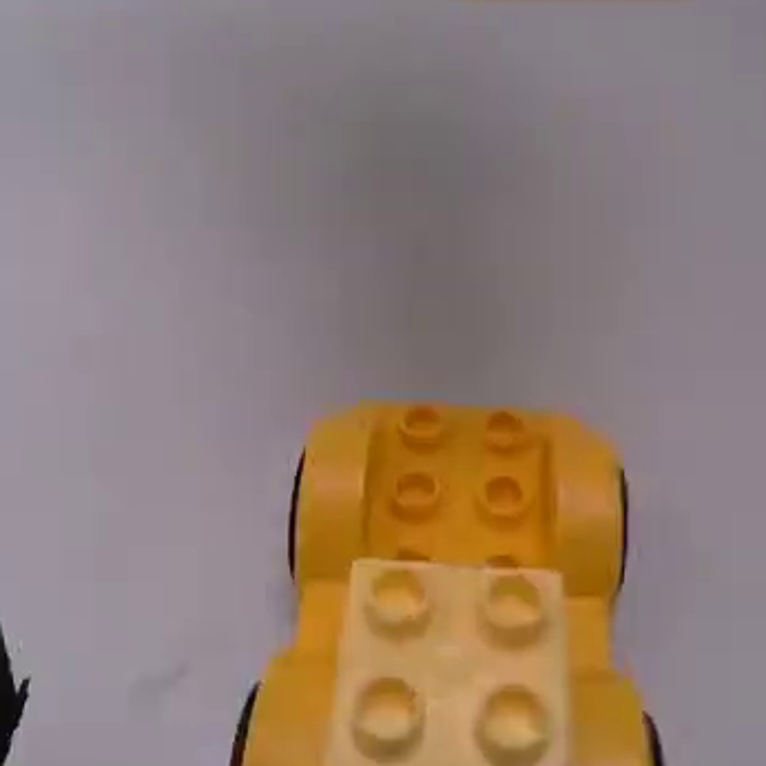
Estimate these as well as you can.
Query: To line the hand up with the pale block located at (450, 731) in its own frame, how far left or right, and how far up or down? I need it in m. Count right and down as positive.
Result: 0.002, 0.021
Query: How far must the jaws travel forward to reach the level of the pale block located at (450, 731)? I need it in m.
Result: 0.007
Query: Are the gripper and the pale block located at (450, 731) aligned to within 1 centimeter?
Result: nope
